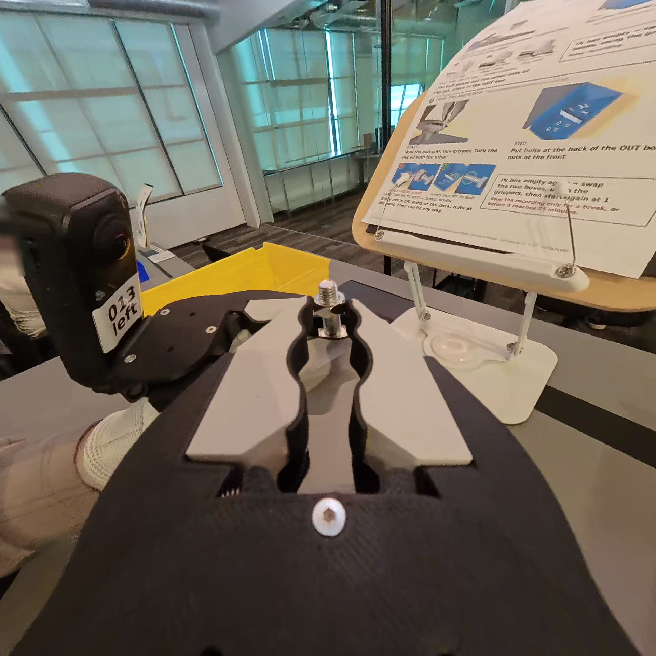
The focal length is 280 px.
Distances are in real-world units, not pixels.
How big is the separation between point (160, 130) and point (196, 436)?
5.653 m

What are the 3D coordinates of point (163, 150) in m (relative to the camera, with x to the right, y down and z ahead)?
(-2.554, -2.755, 4.264)

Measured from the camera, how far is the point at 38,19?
3.081 metres

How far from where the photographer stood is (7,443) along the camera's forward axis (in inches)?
9.05

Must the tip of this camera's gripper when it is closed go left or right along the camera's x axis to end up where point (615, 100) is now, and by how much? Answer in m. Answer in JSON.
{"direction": "right", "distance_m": 0.250}

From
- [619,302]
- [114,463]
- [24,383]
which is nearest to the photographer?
[114,463]

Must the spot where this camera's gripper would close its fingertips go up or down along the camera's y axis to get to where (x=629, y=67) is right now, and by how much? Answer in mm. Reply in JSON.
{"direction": "up", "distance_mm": 213}

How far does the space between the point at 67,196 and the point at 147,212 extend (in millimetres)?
5326

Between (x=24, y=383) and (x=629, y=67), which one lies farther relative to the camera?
(x=24, y=383)

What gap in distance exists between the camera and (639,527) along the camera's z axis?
0.735ft

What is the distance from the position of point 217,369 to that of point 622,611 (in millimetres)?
317

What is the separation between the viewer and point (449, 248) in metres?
0.283

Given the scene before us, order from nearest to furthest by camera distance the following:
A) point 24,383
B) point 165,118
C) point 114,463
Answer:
point 114,463 → point 24,383 → point 165,118

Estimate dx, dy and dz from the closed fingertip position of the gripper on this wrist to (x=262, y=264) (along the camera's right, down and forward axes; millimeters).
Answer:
(-148, -128, 473)

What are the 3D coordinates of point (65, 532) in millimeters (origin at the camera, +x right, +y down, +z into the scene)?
(-172, 134, 181)

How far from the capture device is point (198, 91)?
4245 mm

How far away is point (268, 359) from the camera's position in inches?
3.62

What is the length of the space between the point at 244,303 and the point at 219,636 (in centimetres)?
16.2

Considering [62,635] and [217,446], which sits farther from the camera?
[217,446]

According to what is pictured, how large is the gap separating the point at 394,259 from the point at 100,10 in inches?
162.21

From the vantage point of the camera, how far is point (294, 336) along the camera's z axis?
0.103 meters

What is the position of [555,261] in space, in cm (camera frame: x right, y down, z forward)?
(19.6, -5.7, 23.7)

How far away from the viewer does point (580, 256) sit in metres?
0.228

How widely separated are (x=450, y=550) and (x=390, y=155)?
448mm

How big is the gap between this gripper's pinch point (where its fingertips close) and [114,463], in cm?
16.4

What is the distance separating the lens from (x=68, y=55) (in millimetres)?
3316

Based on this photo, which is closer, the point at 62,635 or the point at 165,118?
the point at 62,635
